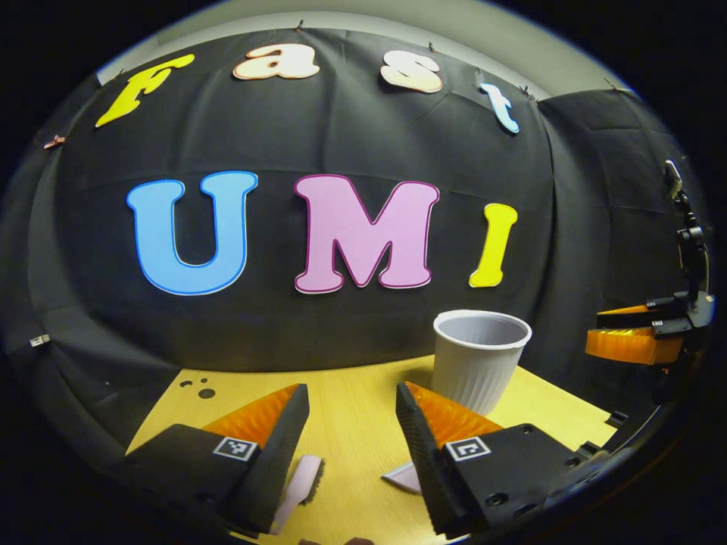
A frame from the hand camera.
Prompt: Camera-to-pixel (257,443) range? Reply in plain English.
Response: The range from the camera to pixel (257,443) is 5.5 cm.

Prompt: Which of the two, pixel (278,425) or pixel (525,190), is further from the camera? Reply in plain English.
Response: Seen from the camera, of pixel (278,425) and pixel (525,190) the further one is pixel (525,190).

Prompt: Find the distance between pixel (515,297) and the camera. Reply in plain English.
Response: Measured from the camera, pixel (515,297) is 58.1 cm away.

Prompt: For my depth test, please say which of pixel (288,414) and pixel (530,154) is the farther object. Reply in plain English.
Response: Looking at pixel (288,414) and pixel (530,154), the one further back is pixel (530,154).

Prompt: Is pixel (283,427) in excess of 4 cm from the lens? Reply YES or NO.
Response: YES

